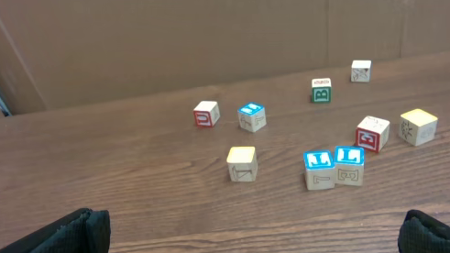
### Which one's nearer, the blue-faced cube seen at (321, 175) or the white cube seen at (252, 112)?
Should be the blue-faced cube.

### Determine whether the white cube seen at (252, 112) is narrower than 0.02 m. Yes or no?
no

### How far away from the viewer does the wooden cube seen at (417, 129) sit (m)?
Close to 0.351 m.

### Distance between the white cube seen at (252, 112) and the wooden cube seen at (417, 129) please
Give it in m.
They're about 0.211 m apart.

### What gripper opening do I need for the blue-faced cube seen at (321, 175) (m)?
Best guess: 0.029 m.

